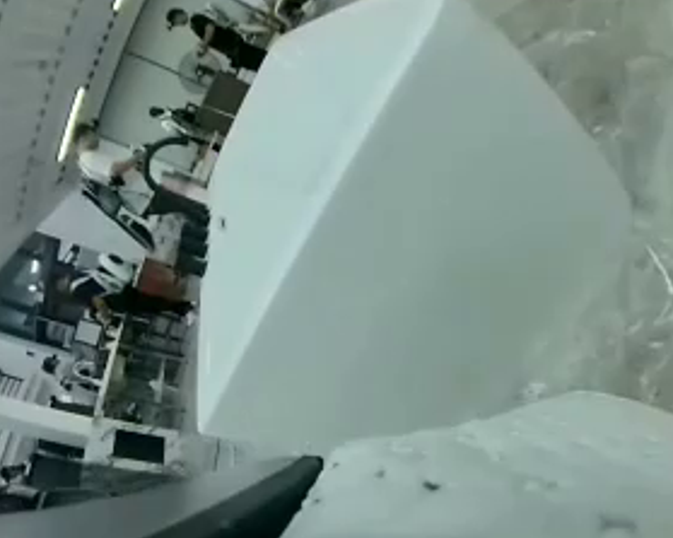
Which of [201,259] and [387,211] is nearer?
[387,211]

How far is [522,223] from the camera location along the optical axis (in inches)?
20.45

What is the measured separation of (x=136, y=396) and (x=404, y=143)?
394.0 centimetres

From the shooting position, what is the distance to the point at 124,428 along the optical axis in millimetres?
2681

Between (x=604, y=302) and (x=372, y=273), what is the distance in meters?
0.486

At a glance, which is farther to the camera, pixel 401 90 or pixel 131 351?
pixel 131 351

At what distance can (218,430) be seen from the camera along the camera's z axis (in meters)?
0.566

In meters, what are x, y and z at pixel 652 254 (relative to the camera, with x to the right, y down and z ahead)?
(0.584, -0.031, 0.554)

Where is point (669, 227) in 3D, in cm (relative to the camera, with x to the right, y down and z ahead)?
(61.3, -8.1, 53.7)

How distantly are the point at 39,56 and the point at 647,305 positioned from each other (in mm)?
5965

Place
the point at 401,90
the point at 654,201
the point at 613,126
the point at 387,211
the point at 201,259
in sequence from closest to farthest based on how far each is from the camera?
the point at 401,90, the point at 387,211, the point at 654,201, the point at 613,126, the point at 201,259

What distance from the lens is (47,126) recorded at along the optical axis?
4658 millimetres

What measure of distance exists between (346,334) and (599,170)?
50.1 centimetres

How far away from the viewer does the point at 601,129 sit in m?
0.712

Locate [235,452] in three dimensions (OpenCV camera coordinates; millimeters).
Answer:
(-566, 1020, 1865)

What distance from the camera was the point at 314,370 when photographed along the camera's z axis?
1.790 ft

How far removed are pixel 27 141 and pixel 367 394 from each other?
241.85 inches

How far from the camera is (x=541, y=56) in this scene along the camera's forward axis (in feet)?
3.052

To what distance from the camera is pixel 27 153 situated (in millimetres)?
4369

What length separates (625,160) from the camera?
2.108 ft

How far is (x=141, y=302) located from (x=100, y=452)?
1.947 metres

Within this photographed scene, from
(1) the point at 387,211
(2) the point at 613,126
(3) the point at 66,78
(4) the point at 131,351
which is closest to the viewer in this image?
(1) the point at 387,211

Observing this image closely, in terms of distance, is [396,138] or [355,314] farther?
[355,314]
